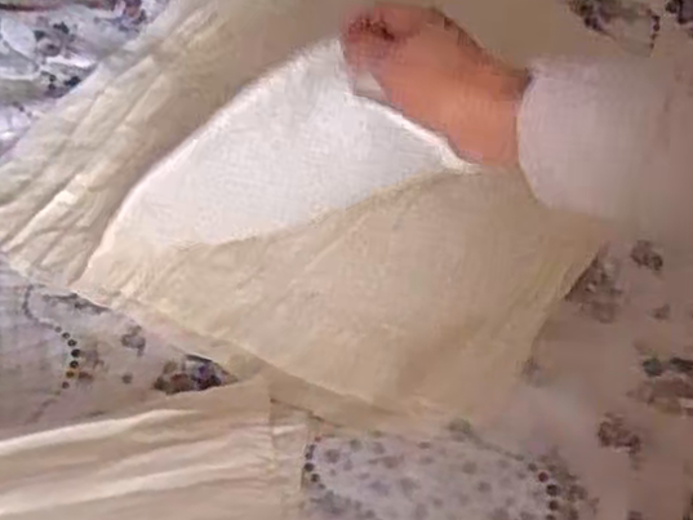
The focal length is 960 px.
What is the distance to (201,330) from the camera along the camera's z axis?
2.036ft

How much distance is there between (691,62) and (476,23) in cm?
18.2

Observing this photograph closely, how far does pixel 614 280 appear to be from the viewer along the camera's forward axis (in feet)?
2.067

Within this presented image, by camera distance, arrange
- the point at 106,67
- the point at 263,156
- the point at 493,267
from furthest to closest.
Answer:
1. the point at 106,67
2. the point at 493,267
3. the point at 263,156

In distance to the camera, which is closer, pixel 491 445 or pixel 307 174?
pixel 491 445

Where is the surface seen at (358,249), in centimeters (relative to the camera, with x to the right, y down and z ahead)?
(0.8, -0.7, 65.2)

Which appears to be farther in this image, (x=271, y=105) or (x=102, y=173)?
(x=102, y=173)

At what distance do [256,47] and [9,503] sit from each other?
0.390m

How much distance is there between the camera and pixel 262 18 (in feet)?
2.485

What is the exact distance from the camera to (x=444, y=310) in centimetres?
62.2

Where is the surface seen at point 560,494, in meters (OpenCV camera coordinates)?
(0.115, 0.125, 0.514)

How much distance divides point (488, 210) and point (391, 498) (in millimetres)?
231

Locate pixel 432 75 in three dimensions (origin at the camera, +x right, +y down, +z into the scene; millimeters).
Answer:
(42, -89, 460)

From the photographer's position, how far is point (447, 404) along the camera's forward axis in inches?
21.94

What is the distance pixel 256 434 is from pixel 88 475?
91 millimetres

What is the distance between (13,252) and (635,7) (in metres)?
0.530

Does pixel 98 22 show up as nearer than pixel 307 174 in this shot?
No

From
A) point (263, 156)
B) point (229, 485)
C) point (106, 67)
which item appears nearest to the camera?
point (229, 485)

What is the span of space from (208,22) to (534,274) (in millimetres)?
326

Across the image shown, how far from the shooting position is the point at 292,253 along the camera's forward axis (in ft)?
2.137

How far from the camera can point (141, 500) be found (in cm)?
51.5

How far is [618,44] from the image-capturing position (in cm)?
78.6

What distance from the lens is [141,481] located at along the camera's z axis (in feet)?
1.708
